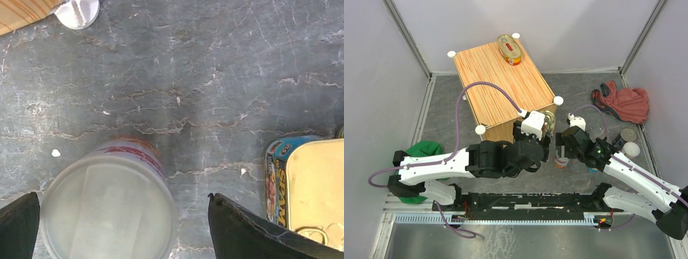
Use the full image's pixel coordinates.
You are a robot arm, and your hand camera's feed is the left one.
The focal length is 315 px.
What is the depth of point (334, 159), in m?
0.20
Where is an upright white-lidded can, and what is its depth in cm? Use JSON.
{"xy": [108, 232], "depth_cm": 15.0}
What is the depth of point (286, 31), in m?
0.24
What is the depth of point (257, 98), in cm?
24.8
